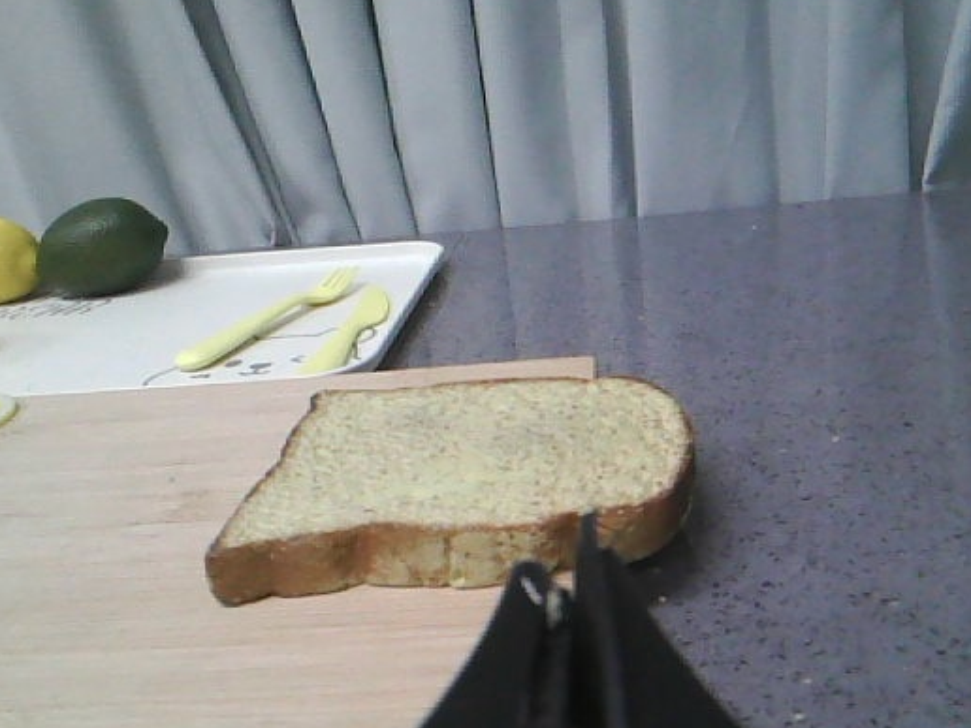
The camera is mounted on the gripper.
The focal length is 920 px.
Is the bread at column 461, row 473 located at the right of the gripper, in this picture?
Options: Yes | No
No
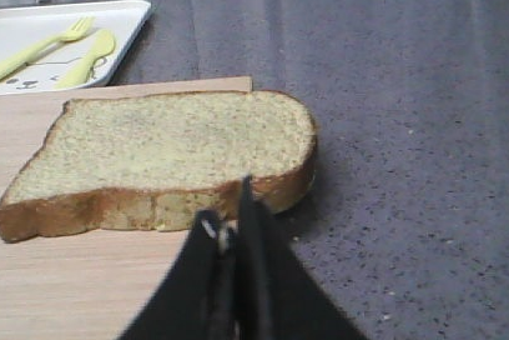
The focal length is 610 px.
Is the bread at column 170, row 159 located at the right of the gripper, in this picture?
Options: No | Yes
No
